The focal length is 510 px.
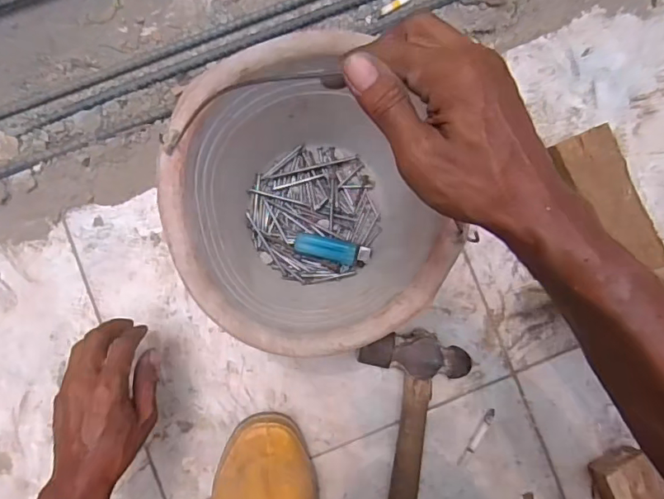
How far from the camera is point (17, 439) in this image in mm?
543

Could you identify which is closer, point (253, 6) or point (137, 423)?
point (137, 423)

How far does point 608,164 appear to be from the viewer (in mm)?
547

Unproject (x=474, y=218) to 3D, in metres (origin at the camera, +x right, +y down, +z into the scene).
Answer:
(0.068, -0.015, 0.244)

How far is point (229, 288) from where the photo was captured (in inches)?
16.89

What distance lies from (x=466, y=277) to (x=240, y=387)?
0.278 m

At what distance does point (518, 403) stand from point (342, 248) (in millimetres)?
260

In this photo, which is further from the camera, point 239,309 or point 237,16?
point 237,16

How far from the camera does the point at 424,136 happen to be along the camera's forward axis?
23.6cm

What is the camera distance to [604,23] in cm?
60.5

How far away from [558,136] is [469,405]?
323 mm

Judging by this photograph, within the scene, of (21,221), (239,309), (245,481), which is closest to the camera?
(239,309)

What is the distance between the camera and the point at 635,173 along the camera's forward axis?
598 millimetres

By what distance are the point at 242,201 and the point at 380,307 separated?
20.8 centimetres

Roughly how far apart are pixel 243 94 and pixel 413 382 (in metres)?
0.330

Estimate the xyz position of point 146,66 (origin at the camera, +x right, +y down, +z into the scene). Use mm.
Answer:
(-207, -204, 570)

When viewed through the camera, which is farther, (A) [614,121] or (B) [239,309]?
(A) [614,121]

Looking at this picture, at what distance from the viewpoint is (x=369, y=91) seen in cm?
25.0

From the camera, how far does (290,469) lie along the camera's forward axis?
0.508 m

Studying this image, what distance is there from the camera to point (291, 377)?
55.6 cm

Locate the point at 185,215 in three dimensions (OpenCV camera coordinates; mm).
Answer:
(-118, -27, 409)

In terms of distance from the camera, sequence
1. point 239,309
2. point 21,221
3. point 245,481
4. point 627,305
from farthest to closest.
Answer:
point 21,221, point 245,481, point 239,309, point 627,305

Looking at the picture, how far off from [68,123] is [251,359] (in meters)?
0.325
